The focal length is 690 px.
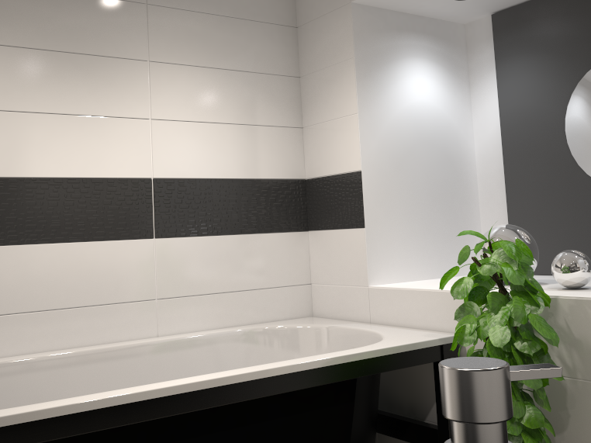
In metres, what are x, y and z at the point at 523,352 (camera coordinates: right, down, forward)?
(0.74, 0.42, 2.30)

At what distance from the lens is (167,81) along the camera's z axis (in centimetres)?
325

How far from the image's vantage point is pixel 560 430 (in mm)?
2545

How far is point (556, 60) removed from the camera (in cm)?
339

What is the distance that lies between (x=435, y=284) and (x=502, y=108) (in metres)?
1.06

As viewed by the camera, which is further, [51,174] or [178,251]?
[178,251]

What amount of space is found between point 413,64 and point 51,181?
6.31ft

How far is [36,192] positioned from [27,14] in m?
0.77

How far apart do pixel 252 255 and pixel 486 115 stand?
1.50 meters

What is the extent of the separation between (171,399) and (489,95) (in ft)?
8.18

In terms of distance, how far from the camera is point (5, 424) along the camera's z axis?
1.82 m

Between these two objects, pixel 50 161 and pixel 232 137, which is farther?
pixel 232 137

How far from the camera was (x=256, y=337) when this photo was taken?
3.35 meters

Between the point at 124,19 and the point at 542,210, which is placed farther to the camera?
the point at 542,210

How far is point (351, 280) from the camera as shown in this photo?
11.3 ft

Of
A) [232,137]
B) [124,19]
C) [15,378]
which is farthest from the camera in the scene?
[232,137]

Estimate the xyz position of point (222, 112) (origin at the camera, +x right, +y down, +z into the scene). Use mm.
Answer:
(-369, -546, 3419)

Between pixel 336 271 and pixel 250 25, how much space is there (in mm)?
1358

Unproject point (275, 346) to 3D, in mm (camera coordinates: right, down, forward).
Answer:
(-97, 600, 3368)

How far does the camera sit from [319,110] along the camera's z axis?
3.59 meters

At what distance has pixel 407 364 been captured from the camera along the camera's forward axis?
8.91ft

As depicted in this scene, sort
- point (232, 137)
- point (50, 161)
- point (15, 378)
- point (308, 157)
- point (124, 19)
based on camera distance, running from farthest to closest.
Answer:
point (308, 157)
point (232, 137)
point (124, 19)
point (50, 161)
point (15, 378)

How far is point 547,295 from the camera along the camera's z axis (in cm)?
248
